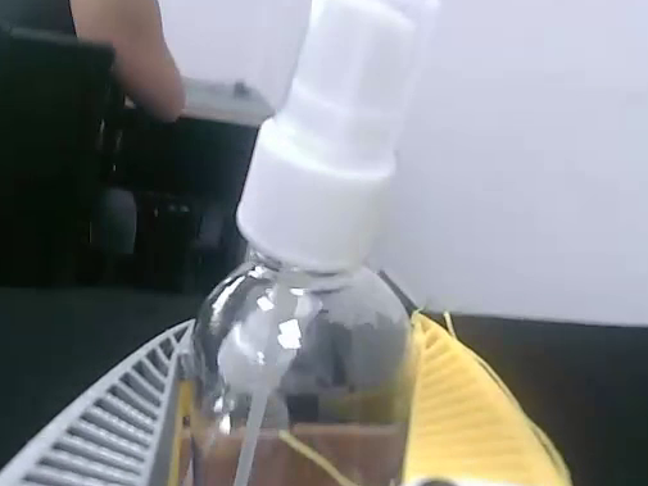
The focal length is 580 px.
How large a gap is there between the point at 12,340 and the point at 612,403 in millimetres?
441

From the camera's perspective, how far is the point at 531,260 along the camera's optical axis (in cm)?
101.1

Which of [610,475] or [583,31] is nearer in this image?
[610,475]

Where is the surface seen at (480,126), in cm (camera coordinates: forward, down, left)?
(116.0, -22.8, -30.5)

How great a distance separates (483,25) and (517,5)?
100 mm

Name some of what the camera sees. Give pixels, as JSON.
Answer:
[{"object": "capped bottle", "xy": [311, 296]}]

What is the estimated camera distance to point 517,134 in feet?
3.467

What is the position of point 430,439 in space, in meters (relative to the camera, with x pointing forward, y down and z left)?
(0.095, 0.031, -0.017)

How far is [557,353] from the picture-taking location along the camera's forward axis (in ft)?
1.755

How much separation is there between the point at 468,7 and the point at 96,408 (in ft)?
4.192

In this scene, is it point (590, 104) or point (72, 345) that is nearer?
point (72, 345)

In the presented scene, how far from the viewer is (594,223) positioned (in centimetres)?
89.3

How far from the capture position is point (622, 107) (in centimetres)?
85.3

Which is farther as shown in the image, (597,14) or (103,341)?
(597,14)

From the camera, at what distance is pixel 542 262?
0.988 metres

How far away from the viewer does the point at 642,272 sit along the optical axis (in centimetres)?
81.9

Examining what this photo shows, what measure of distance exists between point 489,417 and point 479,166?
1.106 metres

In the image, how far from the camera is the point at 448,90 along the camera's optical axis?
126.9cm
